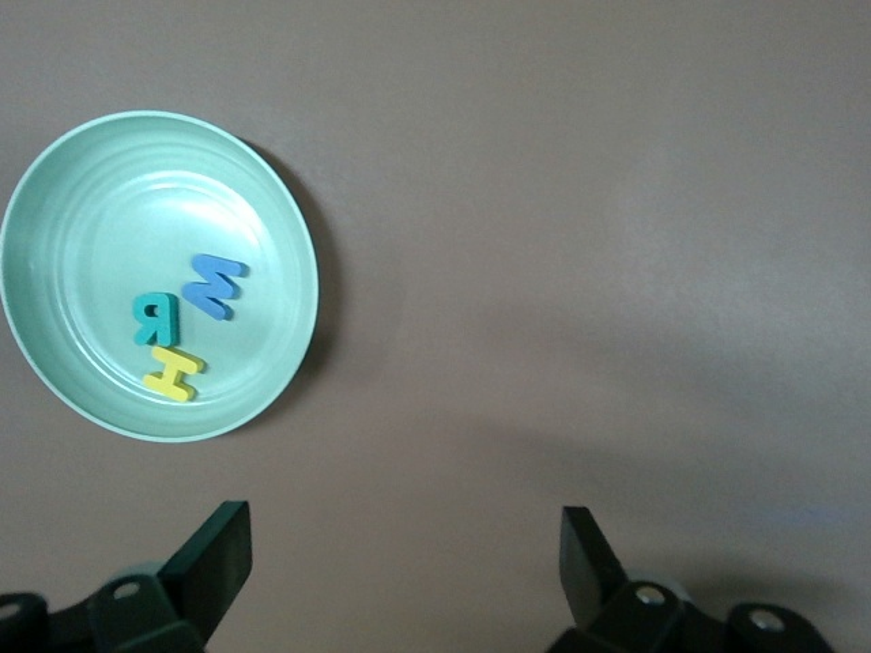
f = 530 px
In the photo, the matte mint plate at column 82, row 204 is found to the left of the gripper.
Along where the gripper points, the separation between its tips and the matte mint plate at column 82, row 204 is 18 cm.
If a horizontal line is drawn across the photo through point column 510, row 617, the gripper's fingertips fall above it.
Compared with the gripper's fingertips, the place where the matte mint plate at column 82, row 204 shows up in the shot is higher.
